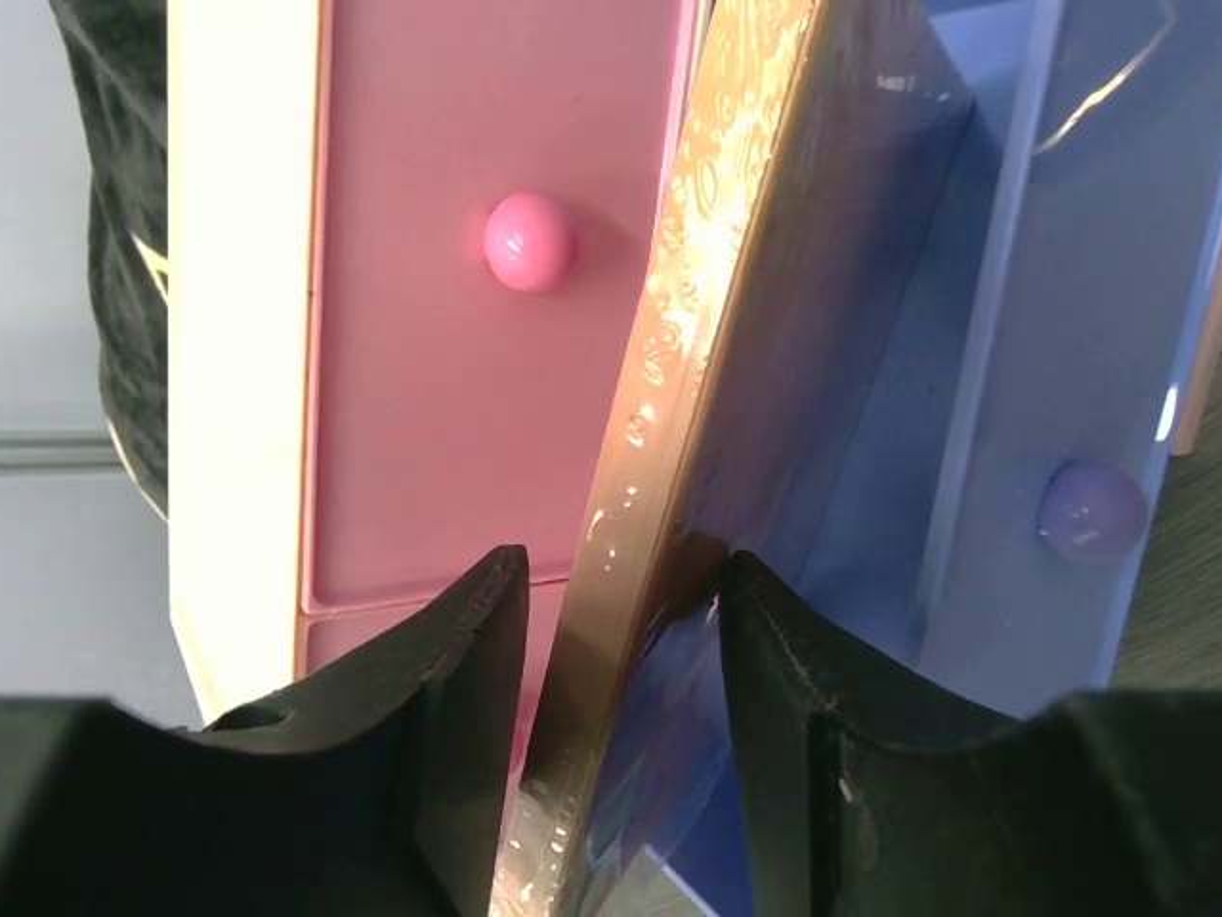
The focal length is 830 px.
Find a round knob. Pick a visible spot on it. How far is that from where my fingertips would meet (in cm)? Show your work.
Where the fingertips would meet: at (618, 569), depth ~ 14.9 cm
Round knob: at (529, 237), depth ~ 15.6 cm
Ahead = object depth - fingertip depth = 15.6 - 14.9 = 0.7 cm
Right of the fingertips ~ -1.7 cm
Down from the fingertips ~ -6.2 cm
Total distance = sqrt(ahead**2 + right**2 + down**2) = sqrt(0.7**2 + (-1.7)**2 + (-6.2)**2) = 6.5 cm
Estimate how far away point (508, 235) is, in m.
0.16
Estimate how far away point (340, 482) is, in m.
0.16
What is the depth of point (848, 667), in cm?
8.9
